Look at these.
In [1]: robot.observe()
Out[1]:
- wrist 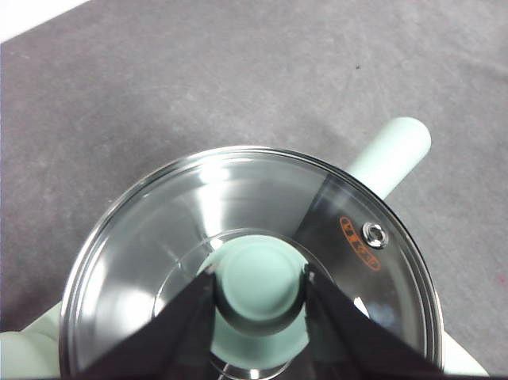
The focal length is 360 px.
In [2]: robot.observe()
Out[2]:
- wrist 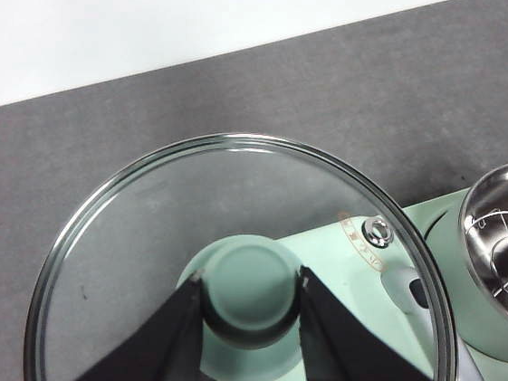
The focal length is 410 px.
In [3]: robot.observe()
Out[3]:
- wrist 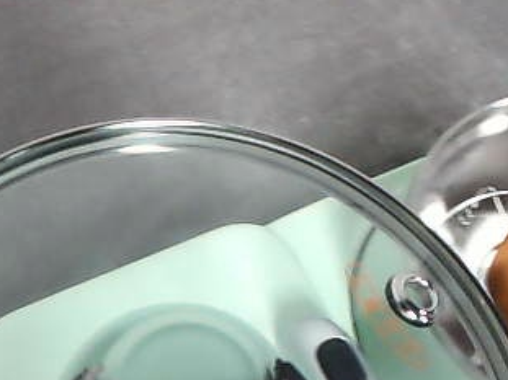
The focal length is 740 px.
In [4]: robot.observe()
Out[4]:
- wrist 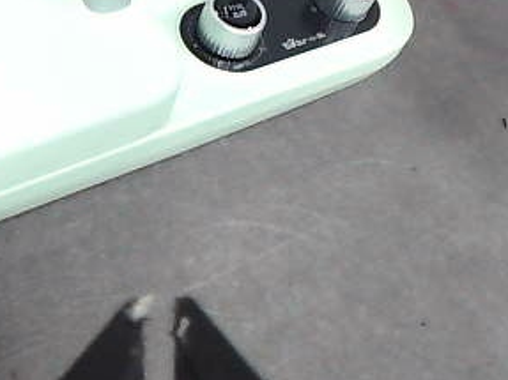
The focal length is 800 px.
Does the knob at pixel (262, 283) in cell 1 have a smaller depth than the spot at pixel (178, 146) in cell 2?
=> Yes
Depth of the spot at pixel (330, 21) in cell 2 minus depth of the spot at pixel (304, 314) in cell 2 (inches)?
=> 20 in
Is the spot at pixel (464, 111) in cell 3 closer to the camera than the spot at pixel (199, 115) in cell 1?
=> No
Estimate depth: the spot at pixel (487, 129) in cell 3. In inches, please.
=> 13 in
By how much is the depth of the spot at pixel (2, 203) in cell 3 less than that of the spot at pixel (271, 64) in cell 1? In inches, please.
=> 9 in
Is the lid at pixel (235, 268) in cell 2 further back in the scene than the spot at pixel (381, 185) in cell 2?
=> No
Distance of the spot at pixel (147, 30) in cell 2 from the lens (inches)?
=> 20 in
